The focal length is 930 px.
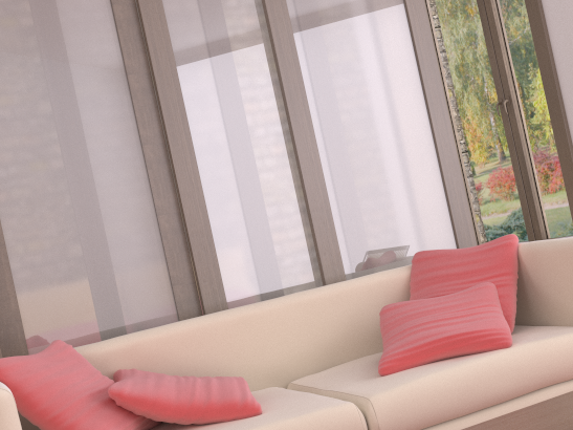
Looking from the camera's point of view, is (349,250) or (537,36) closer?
(349,250)

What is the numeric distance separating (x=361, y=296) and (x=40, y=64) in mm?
1605

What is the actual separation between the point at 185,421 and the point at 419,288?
48.1 inches

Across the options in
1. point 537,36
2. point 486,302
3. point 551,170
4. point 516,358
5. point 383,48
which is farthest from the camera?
point 551,170

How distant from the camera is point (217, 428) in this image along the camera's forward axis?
9.81ft

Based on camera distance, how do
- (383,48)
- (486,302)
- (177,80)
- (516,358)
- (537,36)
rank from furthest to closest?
(537,36) → (383,48) → (177,80) → (486,302) → (516,358)

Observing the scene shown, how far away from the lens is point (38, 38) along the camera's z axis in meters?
3.86

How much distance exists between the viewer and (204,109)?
402 centimetres

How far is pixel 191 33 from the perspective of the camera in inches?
159

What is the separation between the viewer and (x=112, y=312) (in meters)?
3.86

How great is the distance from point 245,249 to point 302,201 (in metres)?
0.34

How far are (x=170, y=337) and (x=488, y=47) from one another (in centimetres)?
367

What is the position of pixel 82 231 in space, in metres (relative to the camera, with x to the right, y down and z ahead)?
(-0.82, 0.07, 3.85)

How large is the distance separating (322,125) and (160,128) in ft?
2.32

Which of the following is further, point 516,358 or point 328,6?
point 328,6

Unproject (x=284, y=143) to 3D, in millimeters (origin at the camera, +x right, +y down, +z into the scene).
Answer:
(-7, -318, 4133)

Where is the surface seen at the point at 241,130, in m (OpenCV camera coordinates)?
(-0.19, -0.37, 4.07)

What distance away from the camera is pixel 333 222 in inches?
162

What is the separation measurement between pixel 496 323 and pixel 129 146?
1.69m

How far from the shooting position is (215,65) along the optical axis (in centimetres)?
405

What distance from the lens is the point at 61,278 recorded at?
12.5ft

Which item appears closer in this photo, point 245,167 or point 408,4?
point 245,167

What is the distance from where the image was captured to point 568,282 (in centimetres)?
346
